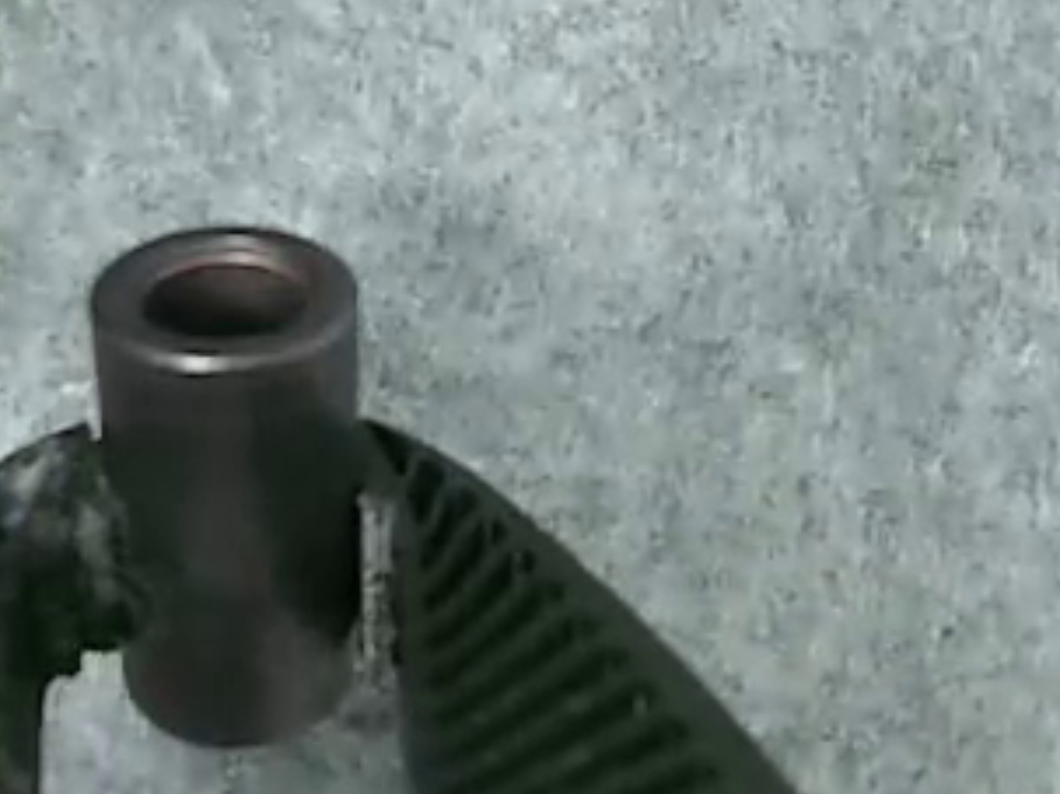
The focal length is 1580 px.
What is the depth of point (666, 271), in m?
0.175
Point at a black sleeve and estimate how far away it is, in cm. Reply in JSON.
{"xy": [232, 456], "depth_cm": 11.4}
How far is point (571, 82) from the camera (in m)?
0.176
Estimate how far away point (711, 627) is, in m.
0.169
